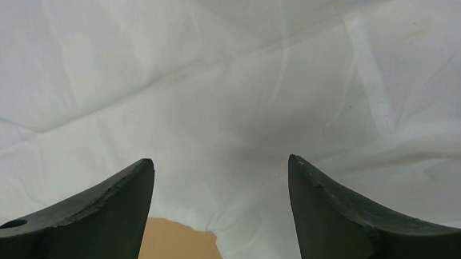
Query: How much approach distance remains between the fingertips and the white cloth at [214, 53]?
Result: The approach depth from the fingertips to the white cloth at [214, 53] is about 6.9 centimeters.
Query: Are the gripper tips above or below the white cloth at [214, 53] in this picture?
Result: In the picture, the gripper tips are below the white cloth at [214, 53].
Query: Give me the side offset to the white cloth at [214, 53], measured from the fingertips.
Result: The side offset from the fingertips to the white cloth at [214, 53] works out to 0.4 centimeters left.
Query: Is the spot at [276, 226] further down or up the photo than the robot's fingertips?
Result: In the photo, the spot at [276, 226] appears further down.
